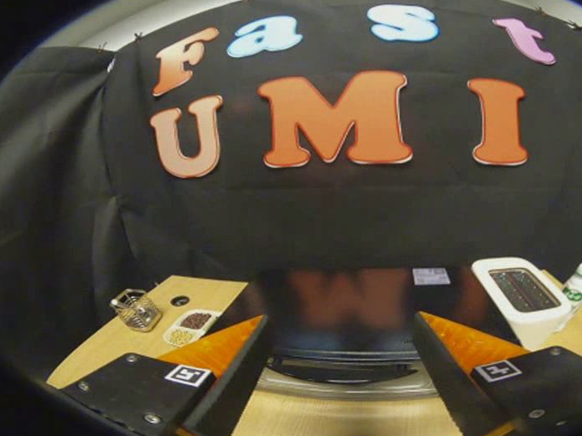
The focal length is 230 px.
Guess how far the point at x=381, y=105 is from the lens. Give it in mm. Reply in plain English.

From where the picture was taken, the point at x=381, y=105 is about 476 millimeters away.

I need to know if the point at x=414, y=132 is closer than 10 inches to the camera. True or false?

false

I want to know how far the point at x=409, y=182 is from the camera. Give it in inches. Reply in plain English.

Measured from the camera, the point at x=409, y=182 is 21.0 inches away.

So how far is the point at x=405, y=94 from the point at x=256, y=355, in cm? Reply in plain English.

In the real scene, the point at x=405, y=94 and the point at x=256, y=355 are separated by 60.5 centimeters, point to point.

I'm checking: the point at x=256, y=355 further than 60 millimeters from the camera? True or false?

true

